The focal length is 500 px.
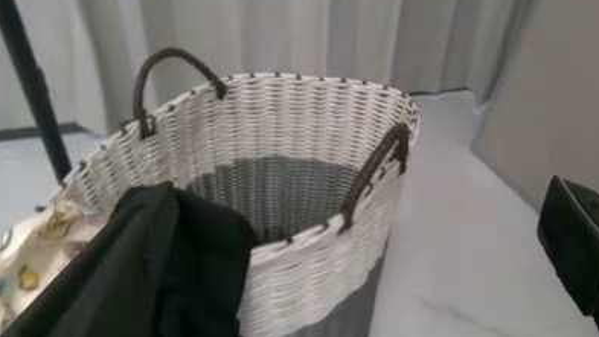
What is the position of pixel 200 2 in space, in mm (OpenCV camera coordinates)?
(-255, -427, 1326)

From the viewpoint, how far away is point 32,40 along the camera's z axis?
1.300 meters

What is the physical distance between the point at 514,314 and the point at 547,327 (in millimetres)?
66

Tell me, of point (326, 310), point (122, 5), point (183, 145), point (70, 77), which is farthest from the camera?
point (70, 77)

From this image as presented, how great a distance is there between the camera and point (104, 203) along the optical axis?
589 millimetres

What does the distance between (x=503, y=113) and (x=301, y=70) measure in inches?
23.39

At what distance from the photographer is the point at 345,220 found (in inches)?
18.11

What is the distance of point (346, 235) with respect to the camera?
1.570 feet

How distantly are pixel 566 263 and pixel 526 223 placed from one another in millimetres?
1076

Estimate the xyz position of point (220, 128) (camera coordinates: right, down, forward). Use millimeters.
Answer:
(-117, -57, 749)

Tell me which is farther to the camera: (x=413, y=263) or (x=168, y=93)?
(x=168, y=93)

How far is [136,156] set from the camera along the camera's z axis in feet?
2.078

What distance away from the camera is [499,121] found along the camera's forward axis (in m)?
1.334

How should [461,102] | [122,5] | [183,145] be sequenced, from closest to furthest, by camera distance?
[183,145]
[122,5]
[461,102]

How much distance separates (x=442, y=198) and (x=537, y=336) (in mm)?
420

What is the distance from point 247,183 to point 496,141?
2.688ft

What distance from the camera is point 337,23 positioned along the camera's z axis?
1.433 metres

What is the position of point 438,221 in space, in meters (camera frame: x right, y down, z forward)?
(0.331, 0.128, 1.163)

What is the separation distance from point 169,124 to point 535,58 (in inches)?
37.43

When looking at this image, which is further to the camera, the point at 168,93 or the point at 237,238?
the point at 168,93

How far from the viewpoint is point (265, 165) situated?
2.708 ft

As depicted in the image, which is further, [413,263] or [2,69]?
[2,69]

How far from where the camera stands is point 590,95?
1.072m
